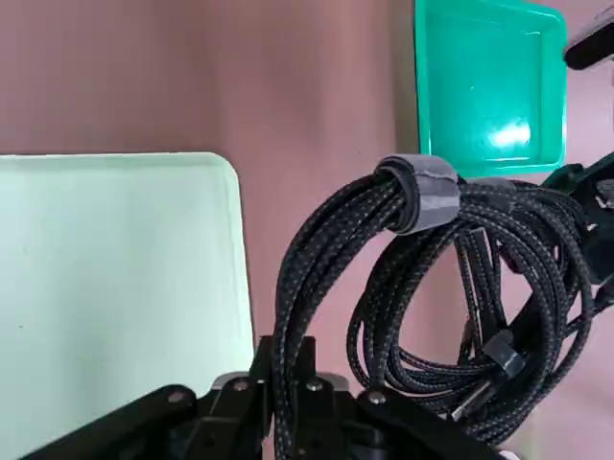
The distance from the camera to the grey strap at 428,189 is 13.0 cm.
Given the spot at pixel 41,212 and the spot at pixel 315,20, the farther one from the lens is the spot at pixel 315,20.
The straight-line distance between the spot at pixel 167,198 and the grey strap at 428,189 is 31.3 cm.
Of the spot at pixel 409,308 and the spot at pixel 82,64, the one farther from the camera is the spot at pixel 409,308.
